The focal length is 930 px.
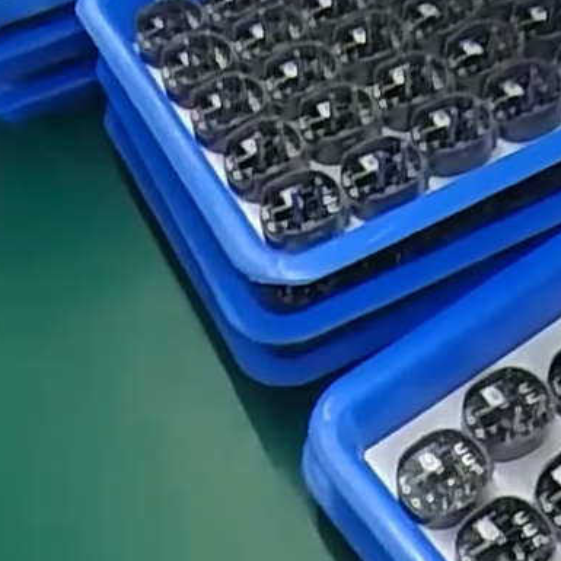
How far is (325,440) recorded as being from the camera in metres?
0.27

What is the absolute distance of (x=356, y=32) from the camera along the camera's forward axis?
34.4 cm

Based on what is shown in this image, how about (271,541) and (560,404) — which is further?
(271,541)

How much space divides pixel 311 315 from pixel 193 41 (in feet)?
0.40

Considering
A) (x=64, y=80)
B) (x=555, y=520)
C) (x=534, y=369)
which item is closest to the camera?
(x=555, y=520)

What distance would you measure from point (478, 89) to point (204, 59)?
102 mm

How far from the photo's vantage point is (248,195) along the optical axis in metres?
0.31

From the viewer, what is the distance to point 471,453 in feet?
0.91

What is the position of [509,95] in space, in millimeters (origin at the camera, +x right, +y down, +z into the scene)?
(78, -63, 316)

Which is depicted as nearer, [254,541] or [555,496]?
[555,496]

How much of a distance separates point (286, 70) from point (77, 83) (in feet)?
0.40

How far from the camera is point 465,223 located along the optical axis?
1.002ft

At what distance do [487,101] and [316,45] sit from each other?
0.07 metres

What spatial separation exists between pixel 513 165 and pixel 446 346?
0.06m

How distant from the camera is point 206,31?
0.35m

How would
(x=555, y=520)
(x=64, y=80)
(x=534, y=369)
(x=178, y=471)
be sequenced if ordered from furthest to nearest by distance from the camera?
(x=64, y=80)
(x=178, y=471)
(x=534, y=369)
(x=555, y=520)

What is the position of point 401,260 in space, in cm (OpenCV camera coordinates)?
(4.0, -0.7, 30.3)

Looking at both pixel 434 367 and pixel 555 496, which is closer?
pixel 555 496

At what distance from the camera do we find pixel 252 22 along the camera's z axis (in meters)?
0.35

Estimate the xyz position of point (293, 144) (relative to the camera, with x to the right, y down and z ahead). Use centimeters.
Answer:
(0.5, -4.6, 31.6)

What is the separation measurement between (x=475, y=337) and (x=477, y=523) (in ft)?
0.20

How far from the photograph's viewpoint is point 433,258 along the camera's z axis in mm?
302

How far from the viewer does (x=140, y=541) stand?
1.143 feet
